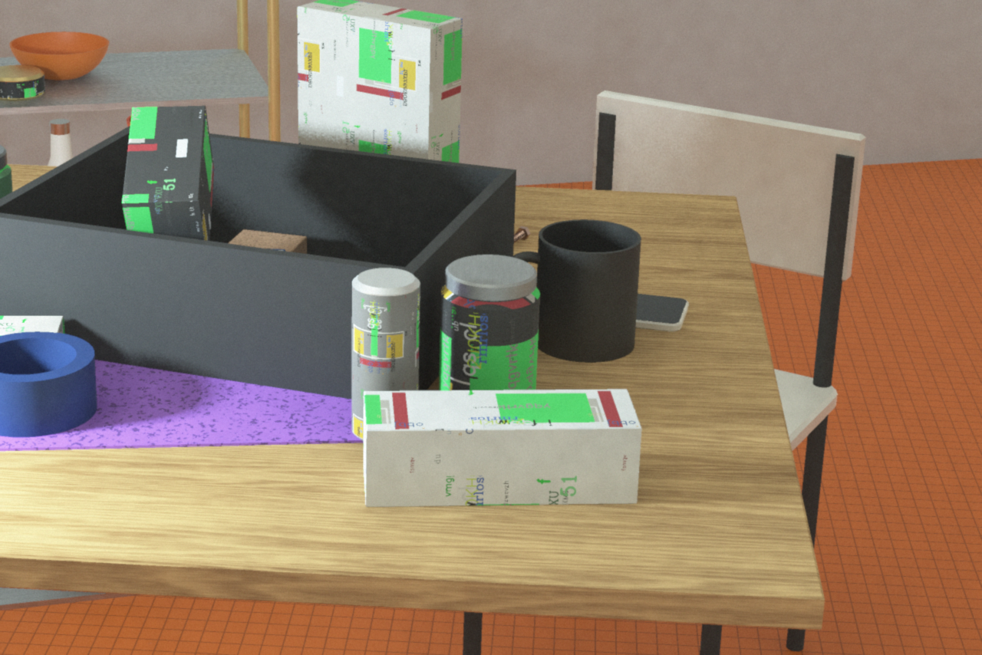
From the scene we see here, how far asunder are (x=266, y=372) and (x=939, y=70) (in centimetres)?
420.1

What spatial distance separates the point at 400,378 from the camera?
149.8 cm

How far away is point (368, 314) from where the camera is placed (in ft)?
4.844

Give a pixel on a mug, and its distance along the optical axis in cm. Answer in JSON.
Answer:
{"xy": [587, 289], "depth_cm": 166.9}

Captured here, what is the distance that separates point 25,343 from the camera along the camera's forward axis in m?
1.580

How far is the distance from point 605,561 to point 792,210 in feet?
5.049

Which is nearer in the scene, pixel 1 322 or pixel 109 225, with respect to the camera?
pixel 1 322

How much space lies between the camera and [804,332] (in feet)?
14.136

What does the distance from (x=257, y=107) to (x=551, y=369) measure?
340.4 cm

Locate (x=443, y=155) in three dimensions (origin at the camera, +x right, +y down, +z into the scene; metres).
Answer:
(-0.051, -0.183, 2.031)

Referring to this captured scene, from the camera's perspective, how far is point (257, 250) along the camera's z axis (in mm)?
1581

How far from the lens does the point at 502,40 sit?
5078 millimetres

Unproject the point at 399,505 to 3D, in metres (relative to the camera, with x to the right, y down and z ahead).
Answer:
(-0.068, 0.133, 1.428)

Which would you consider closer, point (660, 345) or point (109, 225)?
point (660, 345)

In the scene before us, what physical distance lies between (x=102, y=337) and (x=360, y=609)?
1.548m

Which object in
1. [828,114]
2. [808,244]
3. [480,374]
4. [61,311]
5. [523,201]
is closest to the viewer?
[480,374]

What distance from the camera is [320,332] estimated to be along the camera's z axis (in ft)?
5.206

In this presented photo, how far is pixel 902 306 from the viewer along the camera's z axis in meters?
4.478

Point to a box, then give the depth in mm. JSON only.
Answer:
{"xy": [379, 79], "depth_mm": 2007}
